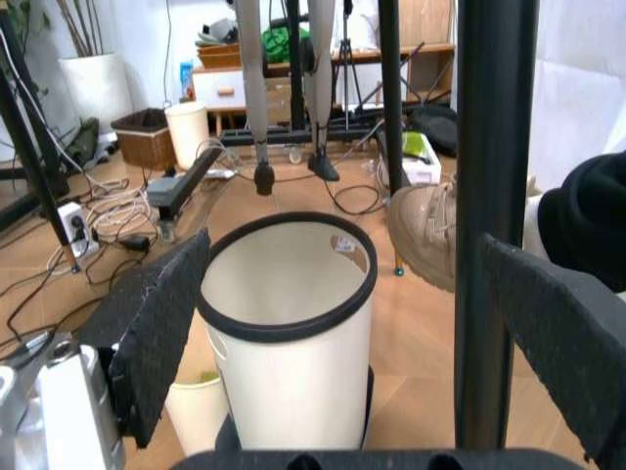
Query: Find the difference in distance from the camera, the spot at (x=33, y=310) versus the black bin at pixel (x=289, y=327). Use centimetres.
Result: 78.5 cm
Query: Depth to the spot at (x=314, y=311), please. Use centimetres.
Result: 54.0 cm
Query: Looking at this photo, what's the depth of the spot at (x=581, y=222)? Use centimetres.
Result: 29.1 cm
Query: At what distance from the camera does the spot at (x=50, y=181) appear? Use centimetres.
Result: 178.6 cm
